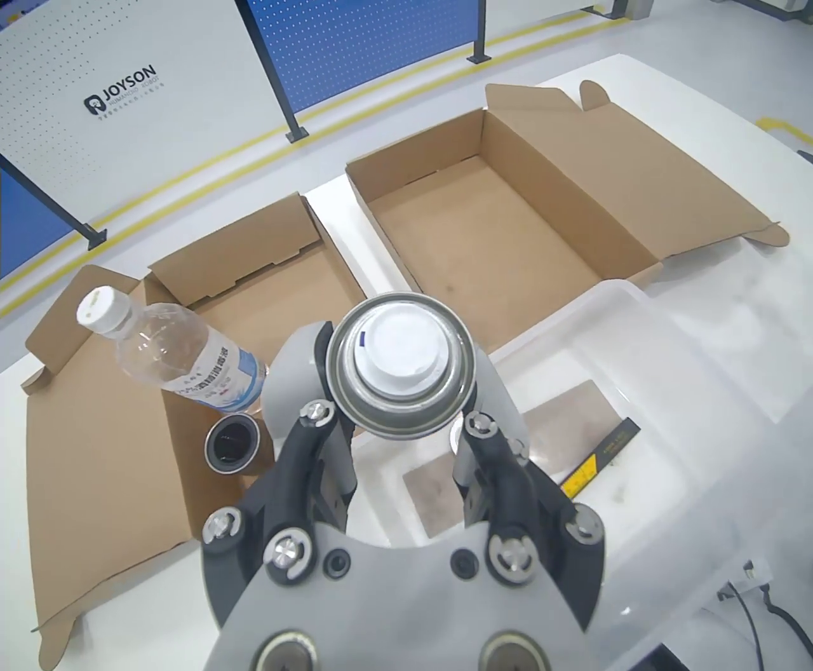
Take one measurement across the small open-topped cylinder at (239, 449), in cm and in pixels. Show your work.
Real span ≈ 5.0 cm
Edges: (239, 412), (239, 473)
Span in the image = 473 − 412 = 61 px
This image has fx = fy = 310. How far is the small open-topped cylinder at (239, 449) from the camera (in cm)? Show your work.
Depth = focal length × real span ÷ span in the image = 310 × 5.0 ÷ 61 = 25.4 cm
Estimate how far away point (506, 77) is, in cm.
189.2
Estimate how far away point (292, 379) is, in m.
0.105
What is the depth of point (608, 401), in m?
0.295
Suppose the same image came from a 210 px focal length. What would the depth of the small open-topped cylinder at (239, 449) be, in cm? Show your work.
Depth = focal length × real span ÷ span in the image = 210 × 5.0 ÷ 61 = 17.2 cm
